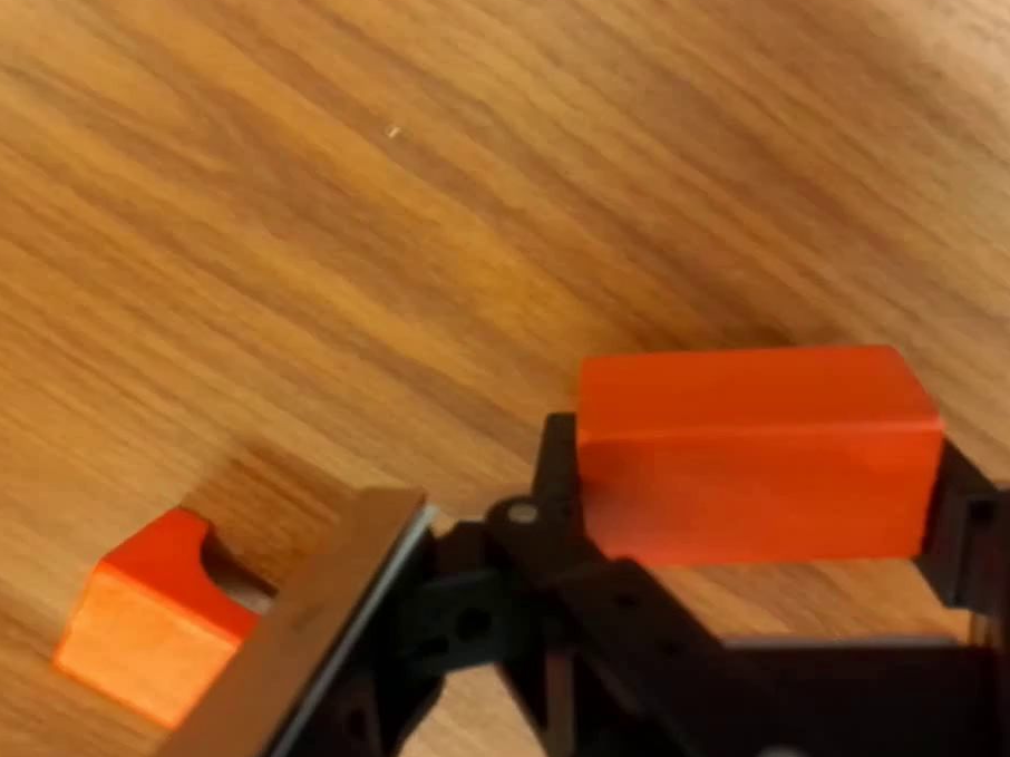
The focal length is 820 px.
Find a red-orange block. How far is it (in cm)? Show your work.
Position in the image: (757, 452)
Endpoints: (577, 461), (941, 449)
Span in pixels = √((941 − 577)² + (461 − 449)²) = 364 px
True span ≈ 6.0 cm
Distance = focal length × true span ÷ span in pixels = 820 × 6.0 ÷ 364 = 13.5 cm
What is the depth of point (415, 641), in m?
0.11
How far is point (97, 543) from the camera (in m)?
0.20
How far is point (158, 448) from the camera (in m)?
0.20
